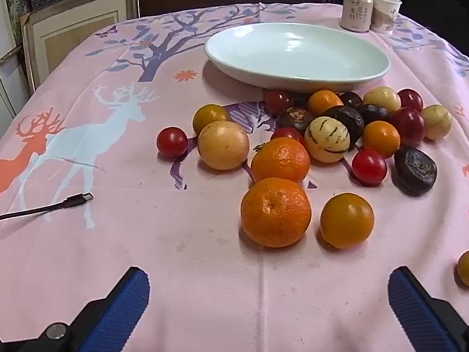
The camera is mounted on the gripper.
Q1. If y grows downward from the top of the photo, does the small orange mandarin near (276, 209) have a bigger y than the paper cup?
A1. yes

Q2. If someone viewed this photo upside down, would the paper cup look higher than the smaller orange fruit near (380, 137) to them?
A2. no

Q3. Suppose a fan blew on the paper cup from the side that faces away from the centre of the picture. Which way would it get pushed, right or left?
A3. left

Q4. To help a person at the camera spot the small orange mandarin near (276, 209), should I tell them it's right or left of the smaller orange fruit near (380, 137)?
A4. left

